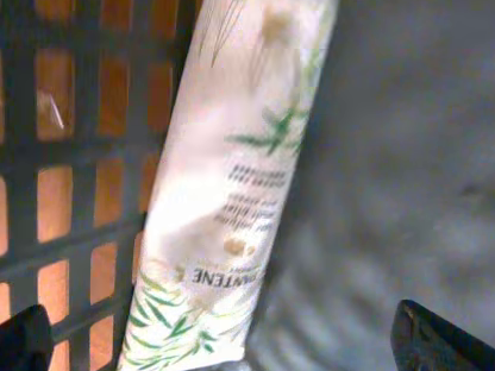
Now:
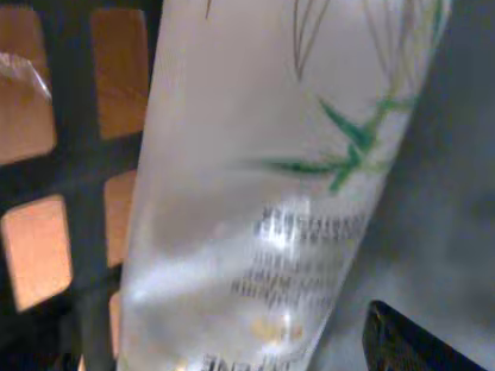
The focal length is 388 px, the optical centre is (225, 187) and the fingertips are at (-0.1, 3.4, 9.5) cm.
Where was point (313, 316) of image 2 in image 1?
[260, 239]
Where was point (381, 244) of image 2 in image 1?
[297, 209]
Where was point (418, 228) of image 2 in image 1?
[317, 195]
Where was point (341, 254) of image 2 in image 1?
[275, 195]
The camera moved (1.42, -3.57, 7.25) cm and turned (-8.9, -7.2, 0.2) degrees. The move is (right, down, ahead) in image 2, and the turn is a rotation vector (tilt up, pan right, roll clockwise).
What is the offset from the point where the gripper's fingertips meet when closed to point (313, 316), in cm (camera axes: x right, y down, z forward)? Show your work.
Same point in image 1: (260, 239)
Lens distortion: small
With the camera's turn undone = (260, 239) rotated by (8.9, 7.2, -0.2) degrees = (310, 179)
Disparity in y = 179 - 316 = -137 px
Pixels from centre = 179 - 187 = -8 px
Depth = (focal length × move down - pixels from centre × move ahead) / disparity = (388 × (-3.57) - (-8) × 7.25) / (-137) = (-1385.16 - (-58)) / (-137) = -1327.16 / (-137) = 9.7 cm
Right of the camera = (x - centre x) × depth / focal length = (313 - 225) × 9.7 / 388 = 2.2 cm
Down from the camera = (y - centre y) × depth / focal length = (316 - 187) × 9.7 / 388 = 3.2 cm
Offset = (right, down, depth) - fingertips = (2.2, 3.2, 9.7) - (-0.1, 3.4, 9.5) = (2.3, -0.2, 0.2) cm
Between the fingers? maybe
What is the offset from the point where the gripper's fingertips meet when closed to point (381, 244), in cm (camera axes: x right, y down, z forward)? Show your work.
Same point in image 1: (297, 209)
Lens distortion: small
With the camera's turn undone = (297, 209) rotated by (8.9, 7.2, -0.2) degrees = (349, 148)
Disparity in y = 148 - 244 = -96 px
Pixels from centre = 148 - 187 = -39 px
Depth = (focal length × move down - pixels from centre × move ahead) / disparity = (388 × (-3.57) - (-39) × 7.25) / (-96) = (-1385.16 - (-282.75)) / (-96) = -1102.41 / (-96) = 11.5 cm
Right of the camera = (x - centre x) × depth / focal length = (381 - 225) × 11.5 / 388 = 4.6 cm
Down from the camera = (y - centre y) × depth / focal length = (244 - 187) × 11.5 / 388 = 1.7 cm
Offset = (right, down, depth) - fingertips = (4.6, 1.7, 11.5) - (-0.1, 3.4, 9.5) = (4.7, -1.7, 2.0) cm
Between the fingers? no
